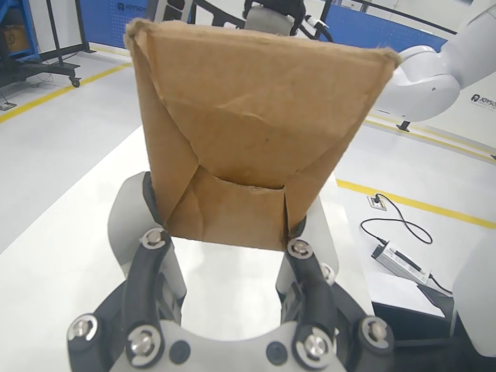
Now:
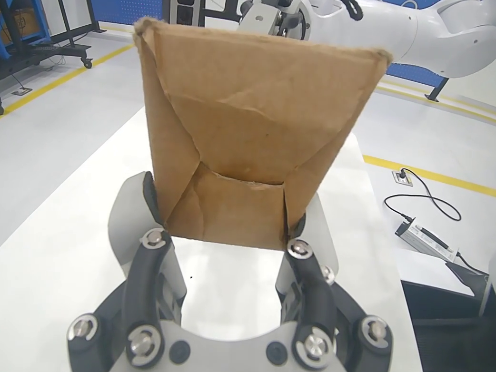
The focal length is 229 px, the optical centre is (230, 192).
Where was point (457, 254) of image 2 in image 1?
[429, 276]
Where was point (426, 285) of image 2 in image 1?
[399, 307]
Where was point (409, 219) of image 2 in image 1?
[384, 242]
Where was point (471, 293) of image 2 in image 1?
[441, 314]
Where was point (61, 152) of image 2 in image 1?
[42, 170]
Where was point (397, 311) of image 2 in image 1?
hidden
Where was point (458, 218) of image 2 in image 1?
[429, 241]
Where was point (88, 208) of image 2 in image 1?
[75, 232]
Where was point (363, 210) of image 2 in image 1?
[338, 237]
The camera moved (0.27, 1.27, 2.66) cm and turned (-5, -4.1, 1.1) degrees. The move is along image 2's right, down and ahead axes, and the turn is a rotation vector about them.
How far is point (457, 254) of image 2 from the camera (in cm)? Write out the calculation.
In image 1: (429, 276)
Lens distortion: too large to triangulate
Estimated depth ≈ 108.1 cm
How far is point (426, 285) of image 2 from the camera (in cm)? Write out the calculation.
In image 1: (399, 307)
Lens distortion: too large to triangulate
Estimated depth ≈ 60.5 cm
